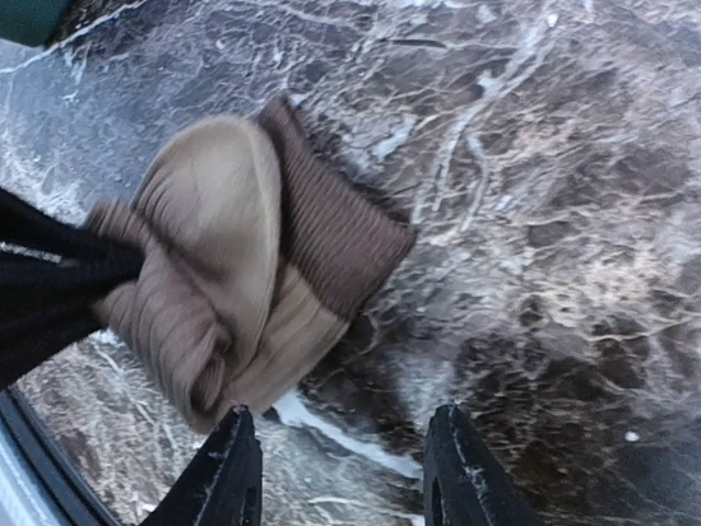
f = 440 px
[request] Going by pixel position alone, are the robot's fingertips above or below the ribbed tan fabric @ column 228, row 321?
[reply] below
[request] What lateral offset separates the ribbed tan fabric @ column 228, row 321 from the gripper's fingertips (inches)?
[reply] 1.3 in left
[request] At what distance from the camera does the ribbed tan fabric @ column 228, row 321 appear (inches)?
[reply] 4.8 in
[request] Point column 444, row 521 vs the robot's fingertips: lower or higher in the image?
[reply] lower
